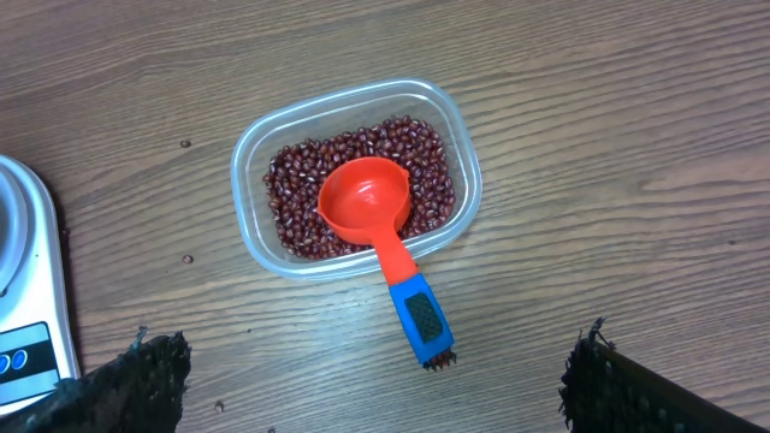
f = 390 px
### what correction lines the end effector up with the bowl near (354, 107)? horizontal and vertical
Aiming the tool tip at the bowl without moving forward requires 0.8in left and 1.0in up.

### what correction lines the end effector up with the scale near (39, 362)? horizontal and vertical
Aiming the tool tip at the scale without moving forward requires 10.6in left and 6.3in down.

### am I lined up on the scoop to within 0.7in
No

### Camera view: the blue handle left or right of the gripper?
To line up with the blue handle, the gripper must shift right.

### Distance the end effector must still advance to draw level with the bowl?
The approach depth from the fingertips to the bowl is about 8.1in.

